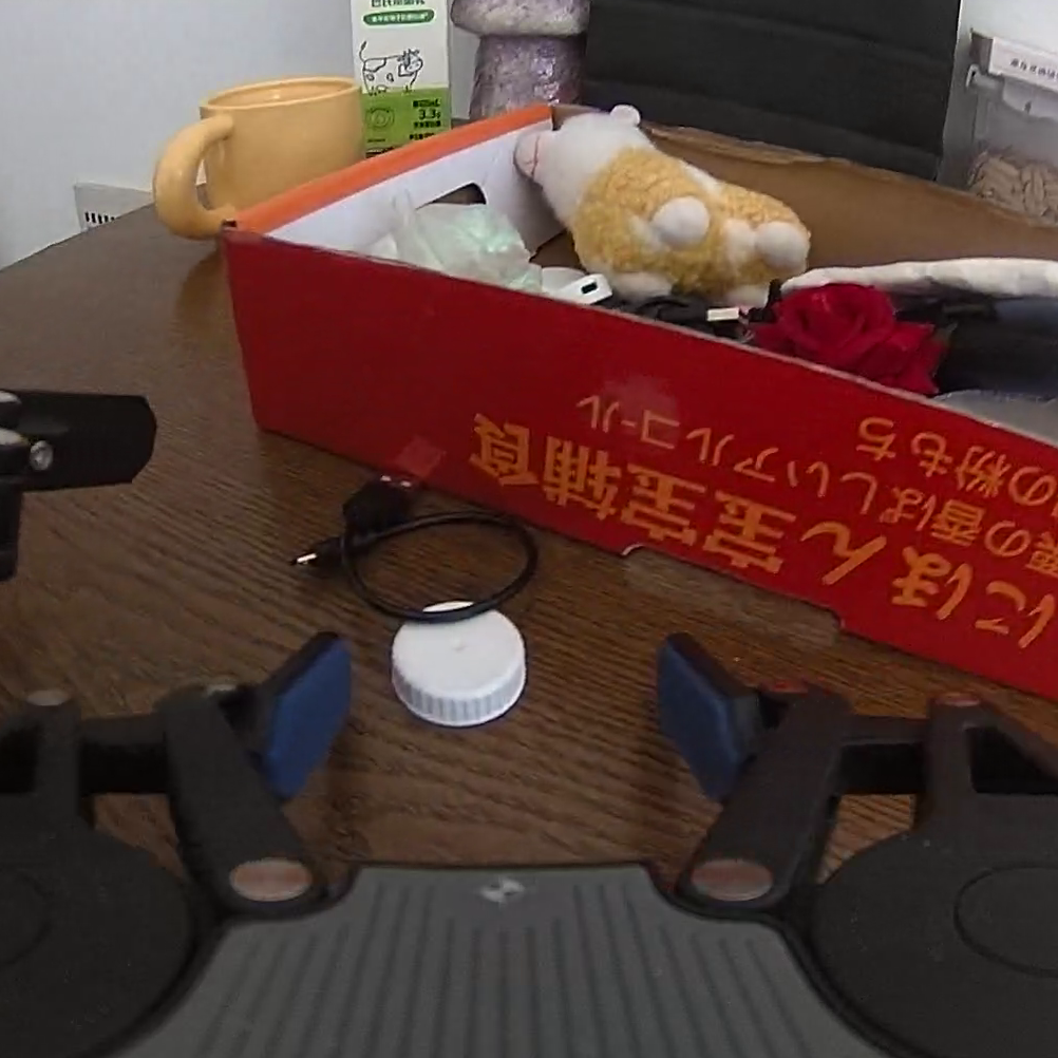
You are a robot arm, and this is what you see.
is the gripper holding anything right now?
no, it's empty
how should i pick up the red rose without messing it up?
hold it gently from below and avoid squeezing the petals.
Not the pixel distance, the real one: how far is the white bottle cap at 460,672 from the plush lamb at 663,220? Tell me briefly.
18.9 cm
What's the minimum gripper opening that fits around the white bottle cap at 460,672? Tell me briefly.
roughly 2.9 cm
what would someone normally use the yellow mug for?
it's normally used for drinking things like coffee or tea.
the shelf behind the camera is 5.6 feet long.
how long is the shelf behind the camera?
the shelf behind the camera is 5.6 feet long.
